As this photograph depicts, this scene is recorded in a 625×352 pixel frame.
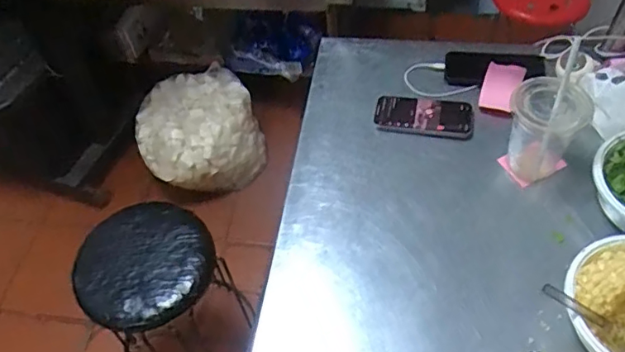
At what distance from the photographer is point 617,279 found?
0.607 meters

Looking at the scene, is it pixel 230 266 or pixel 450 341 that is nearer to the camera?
pixel 450 341

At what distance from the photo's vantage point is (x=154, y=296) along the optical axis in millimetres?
1064

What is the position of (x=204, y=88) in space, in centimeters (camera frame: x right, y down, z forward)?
(-36.9, -29.9, 186.0)

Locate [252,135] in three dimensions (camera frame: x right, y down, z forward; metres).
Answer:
(-0.201, -0.135, 1.826)

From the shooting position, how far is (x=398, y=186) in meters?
0.783

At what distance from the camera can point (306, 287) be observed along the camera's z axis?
27.12 inches

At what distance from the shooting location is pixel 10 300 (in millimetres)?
1607

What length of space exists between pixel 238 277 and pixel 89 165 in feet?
1.977

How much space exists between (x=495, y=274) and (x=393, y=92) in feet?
1.163

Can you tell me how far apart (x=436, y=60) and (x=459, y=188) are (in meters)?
0.280

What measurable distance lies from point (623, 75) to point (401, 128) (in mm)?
339

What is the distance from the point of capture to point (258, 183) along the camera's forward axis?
6.170 ft

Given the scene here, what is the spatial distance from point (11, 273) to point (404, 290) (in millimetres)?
1463

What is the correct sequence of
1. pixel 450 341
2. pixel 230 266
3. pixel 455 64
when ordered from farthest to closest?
pixel 230 266
pixel 455 64
pixel 450 341

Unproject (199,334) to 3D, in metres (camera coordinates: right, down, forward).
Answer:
(-0.304, 0.427, 1.465)

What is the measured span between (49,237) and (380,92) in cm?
125.6

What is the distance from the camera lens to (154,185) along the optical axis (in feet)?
5.639

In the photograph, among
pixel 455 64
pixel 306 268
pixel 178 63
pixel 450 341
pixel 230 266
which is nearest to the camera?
pixel 450 341

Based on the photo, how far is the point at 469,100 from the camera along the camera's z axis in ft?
2.902

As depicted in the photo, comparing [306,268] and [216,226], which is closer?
[306,268]

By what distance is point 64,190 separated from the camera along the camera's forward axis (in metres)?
1.742

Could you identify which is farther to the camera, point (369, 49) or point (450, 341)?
point (369, 49)
